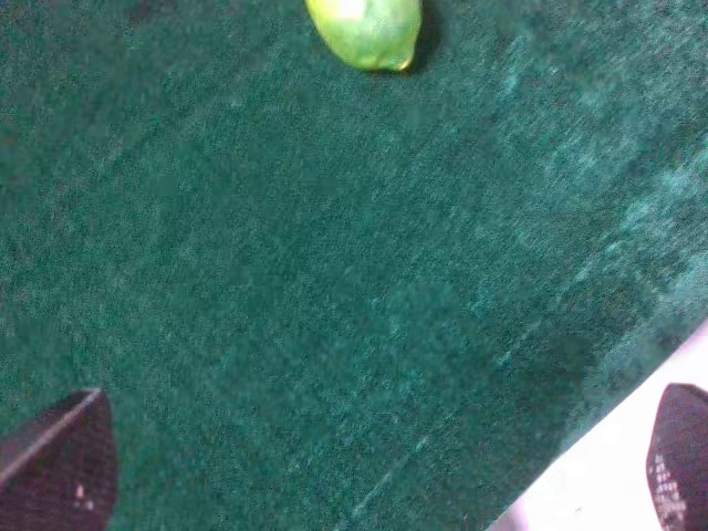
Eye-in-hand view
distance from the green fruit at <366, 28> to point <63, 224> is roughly 223 mm
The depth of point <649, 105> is 428 mm.
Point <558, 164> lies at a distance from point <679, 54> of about 106 mm.
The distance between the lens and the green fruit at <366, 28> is 390 mm.
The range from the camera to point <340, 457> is 396 mm.
